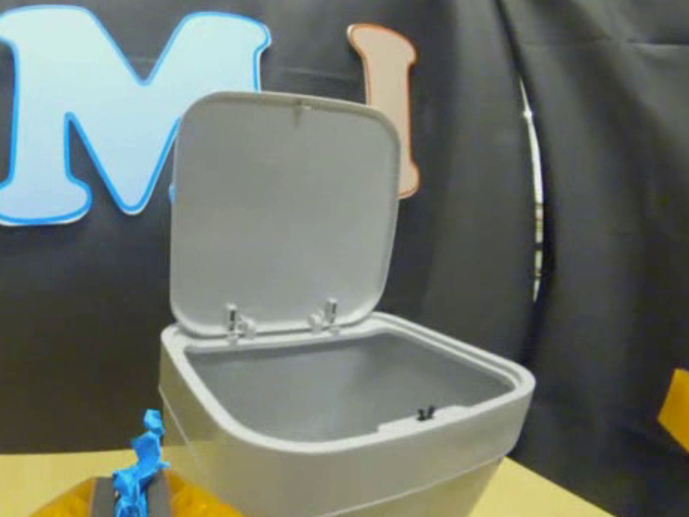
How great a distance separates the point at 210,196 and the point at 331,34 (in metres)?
0.625

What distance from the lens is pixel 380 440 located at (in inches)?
9.15

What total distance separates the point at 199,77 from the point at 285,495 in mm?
644

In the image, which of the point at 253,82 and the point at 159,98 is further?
the point at 253,82

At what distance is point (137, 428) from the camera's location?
62.3 cm

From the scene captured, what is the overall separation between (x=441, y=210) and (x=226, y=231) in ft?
2.341

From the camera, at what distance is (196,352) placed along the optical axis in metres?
0.390

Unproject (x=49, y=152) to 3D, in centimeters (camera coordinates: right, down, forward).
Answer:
(-37.0, -16.5, 51.4)

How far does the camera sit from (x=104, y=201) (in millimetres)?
570

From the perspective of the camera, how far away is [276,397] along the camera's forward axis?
1.496 feet

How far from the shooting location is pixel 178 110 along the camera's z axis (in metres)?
0.625

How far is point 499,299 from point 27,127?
1.116 m

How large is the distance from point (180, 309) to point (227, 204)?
11.1cm

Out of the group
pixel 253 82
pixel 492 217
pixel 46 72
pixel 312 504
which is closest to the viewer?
pixel 312 504

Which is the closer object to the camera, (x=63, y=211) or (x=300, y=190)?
(x=300, y=190)

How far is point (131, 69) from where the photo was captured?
591 millimetres

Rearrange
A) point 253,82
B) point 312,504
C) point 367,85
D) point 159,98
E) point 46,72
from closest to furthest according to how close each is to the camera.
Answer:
point 312,504
point 46,72
point 159,98
point 253,82
point 367,85

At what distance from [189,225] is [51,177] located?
29.4 centimetres

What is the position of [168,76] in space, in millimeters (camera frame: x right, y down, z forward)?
(-234, -307, 617)

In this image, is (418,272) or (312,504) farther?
(418,272)

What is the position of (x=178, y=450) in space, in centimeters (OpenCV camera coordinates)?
(-10.4, 15.5, 29.4)

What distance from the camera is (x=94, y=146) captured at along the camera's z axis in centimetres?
55.1

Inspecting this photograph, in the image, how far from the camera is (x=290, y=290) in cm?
44.0
